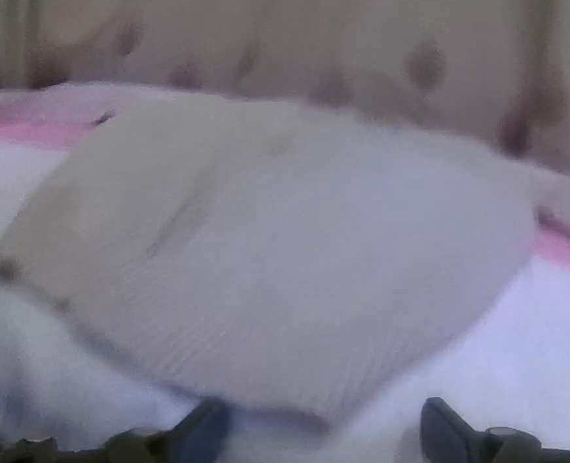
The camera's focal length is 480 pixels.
| deeper of point (321, 25) and point (8, 186) | point (321, 25) |
| front-most of point (444, 103), point (521, 246) | point (521, 246) |
| nearer the camera, point (504, 108) or point (510, 290) | point (510, 290) |
| 3D distance between point (321, 25) and point (521, 246) (inches) | 19.0 |
| point (442, 62) camera distance (inches) | 25.0 |
